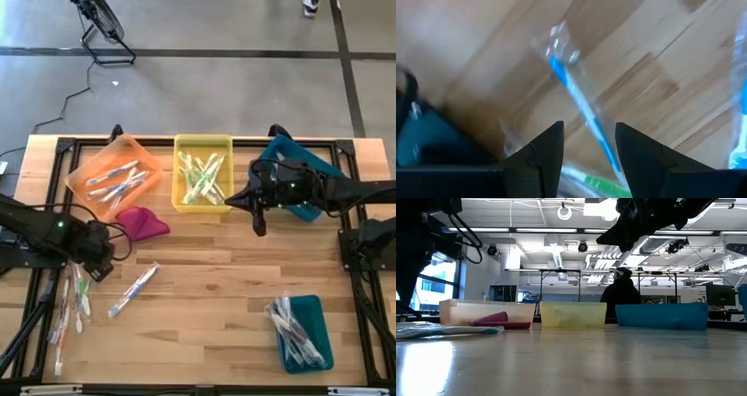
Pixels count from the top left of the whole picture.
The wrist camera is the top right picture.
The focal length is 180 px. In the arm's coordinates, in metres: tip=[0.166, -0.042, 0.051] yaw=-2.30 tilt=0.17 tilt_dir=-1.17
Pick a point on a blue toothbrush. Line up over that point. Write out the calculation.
Blue toothbrush: at (579, 106)
Going straight down, the gripper lands at: (579, 110)
Error right in the image ≈ 0.000 m
Error up in the image ≈ 0.003 m
Image right, in the arm's axes = (cos(yaw), sin(yaw)) = (cos(-2.30), sin(-2.30)) = (-0.666, -0.746)
Image up, in the arm's axes = (-sin(yaw), cos(yaw)) = (0.746, -0.666)
Move = error right × image right + error up × image up = 0.000 × (-0.666, -0.746) + 0.003 × (0.746, -0.666) = (0.002, -0.002) m
Target = tip + move = (0.166, -0.042) + (0.002, -0.002) = (0.168, -0.044) m
Length of the move = √(0.002² + (-0.002)²) = 0.003 m
Lined up already (within 0.02 m)? 0.003 < 0.02, so yes
